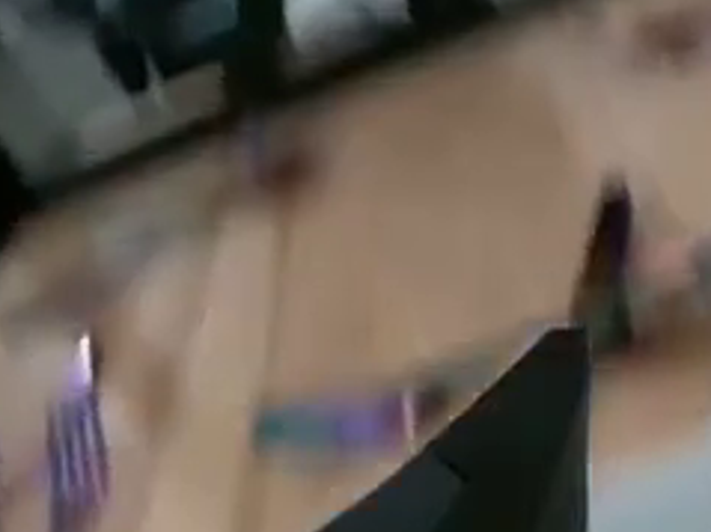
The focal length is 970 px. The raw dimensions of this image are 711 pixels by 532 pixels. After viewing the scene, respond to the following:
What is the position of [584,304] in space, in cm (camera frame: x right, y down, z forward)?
(9.0, 1.6, 37.2)

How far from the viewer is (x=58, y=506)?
44.0 centimetres

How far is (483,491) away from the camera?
0.068 m

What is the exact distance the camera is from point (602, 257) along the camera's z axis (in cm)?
39.0

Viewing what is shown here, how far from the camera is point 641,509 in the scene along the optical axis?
0.740ft

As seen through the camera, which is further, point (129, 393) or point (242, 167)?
point (242, 167)

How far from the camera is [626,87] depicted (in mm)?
523

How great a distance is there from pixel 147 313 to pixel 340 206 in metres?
0.118

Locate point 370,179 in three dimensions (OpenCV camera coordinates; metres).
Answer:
(0.011, -0.051, 0.578)

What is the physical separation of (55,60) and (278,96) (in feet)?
14.709

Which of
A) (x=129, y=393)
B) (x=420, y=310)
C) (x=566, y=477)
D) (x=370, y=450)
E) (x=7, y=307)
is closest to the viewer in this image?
(x=566, y=477)

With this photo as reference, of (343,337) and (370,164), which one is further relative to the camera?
(370,164)

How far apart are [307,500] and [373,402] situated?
0.048m

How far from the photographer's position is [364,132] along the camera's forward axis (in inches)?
25.56

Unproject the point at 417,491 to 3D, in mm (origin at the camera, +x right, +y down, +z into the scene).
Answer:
(5, 16, 69)

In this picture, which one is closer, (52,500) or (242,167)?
(52,500)

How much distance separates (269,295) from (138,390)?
75 millimetres

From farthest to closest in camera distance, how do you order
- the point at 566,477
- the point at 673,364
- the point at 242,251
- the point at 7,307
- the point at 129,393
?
the point at 7,307, the point at 242,251, the point at 129,393, the point at 673,364, the point at 566,477

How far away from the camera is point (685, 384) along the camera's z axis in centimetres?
31.2

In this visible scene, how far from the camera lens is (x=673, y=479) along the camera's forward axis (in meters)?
0.222

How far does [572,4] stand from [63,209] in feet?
1.349

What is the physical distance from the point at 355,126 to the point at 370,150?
5.3 cm

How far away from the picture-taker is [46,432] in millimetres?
502
